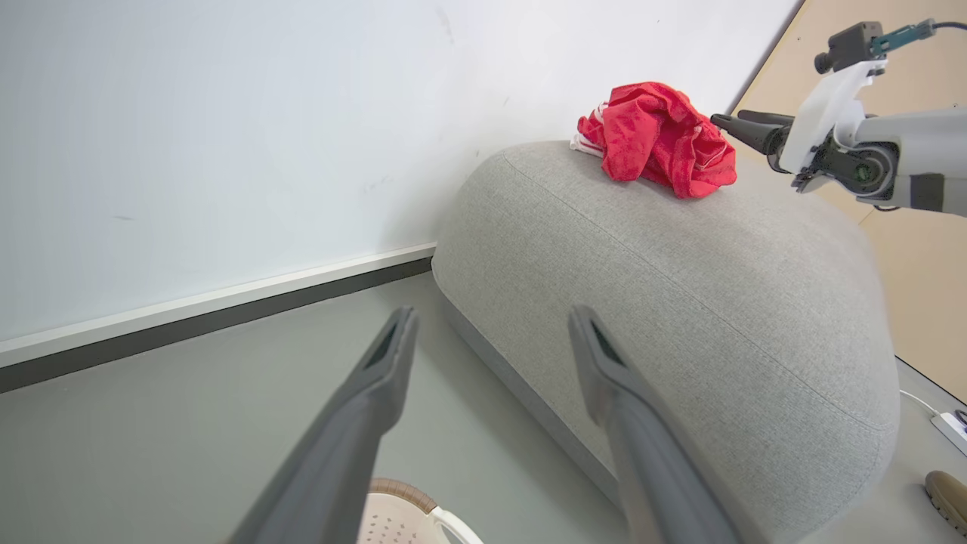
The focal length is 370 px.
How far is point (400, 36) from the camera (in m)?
0.44
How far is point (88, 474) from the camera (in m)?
0.35
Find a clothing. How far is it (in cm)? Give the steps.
Position in the image: (653, 138)
Edges: (586, 117), (734, 158)
Span in pixels = √((734 − 586)² + (158 − 117)²) = 154 px
Real span ≈ 19.5 cm
Depth = focal length × real span / span in pixels = 370 × 19.5 / 154 = 46.9 cm
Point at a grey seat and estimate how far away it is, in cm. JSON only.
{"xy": [727, 280], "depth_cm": 36.9}
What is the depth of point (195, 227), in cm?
42.2
